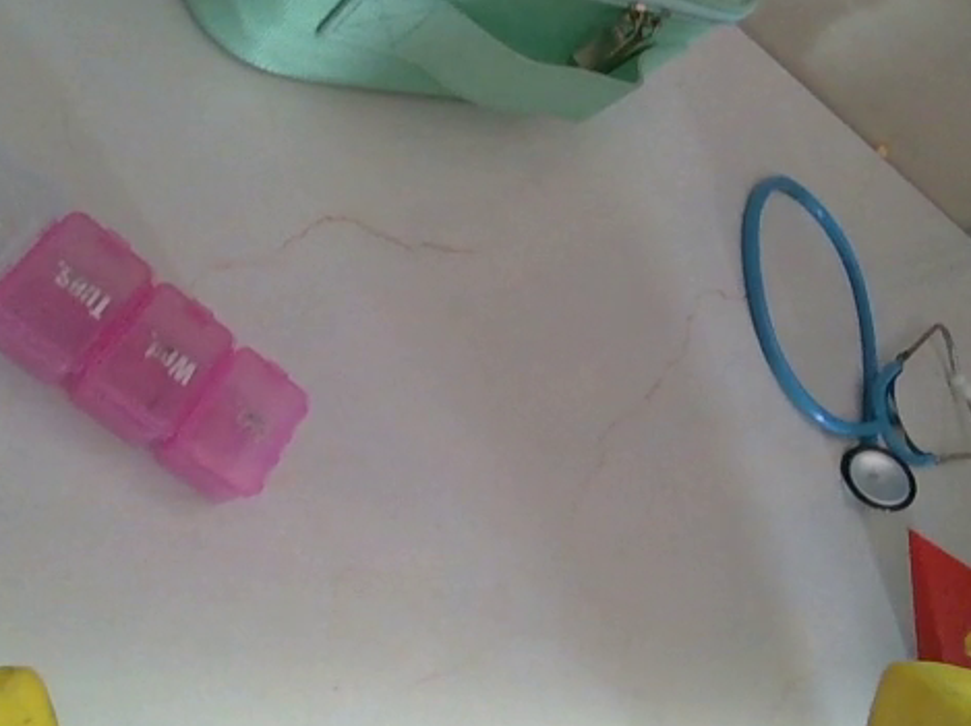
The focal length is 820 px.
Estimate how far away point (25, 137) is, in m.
0.234
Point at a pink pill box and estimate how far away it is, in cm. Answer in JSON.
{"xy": [143, 354], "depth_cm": 21.7}
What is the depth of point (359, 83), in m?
0.313
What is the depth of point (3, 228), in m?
0.203
